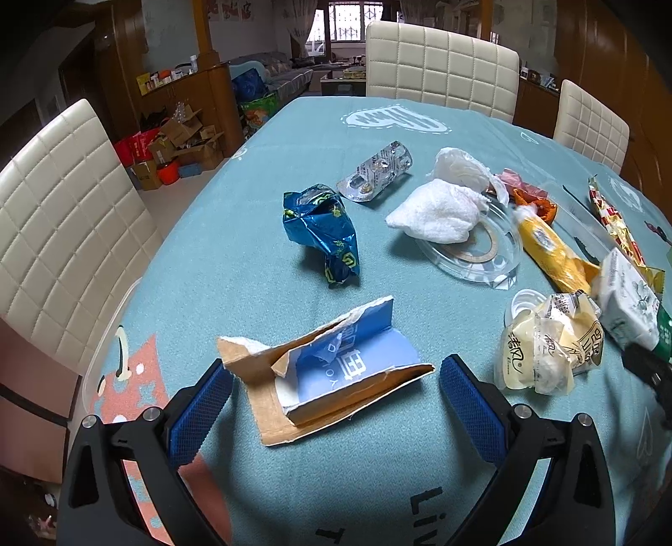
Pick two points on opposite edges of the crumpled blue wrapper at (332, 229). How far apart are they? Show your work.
Real size ≈ 3.2 cm
Endpoints: (299, 244), (351, 221)
Size in the image = √((351 - 299)² + (244 - 221)²) = 57 px
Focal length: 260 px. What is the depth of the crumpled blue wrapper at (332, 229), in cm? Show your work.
Depth = focal length · real size / size in the image = 260 · 3.2 / 57 = 14.6 cm
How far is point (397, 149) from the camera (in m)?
0.200
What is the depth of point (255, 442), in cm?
10.1
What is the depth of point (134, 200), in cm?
40.3
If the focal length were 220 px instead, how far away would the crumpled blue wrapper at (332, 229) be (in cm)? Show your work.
Depth = focal length · real size / size in the image = 220 · 3.2 / 57 = 12.4 cm
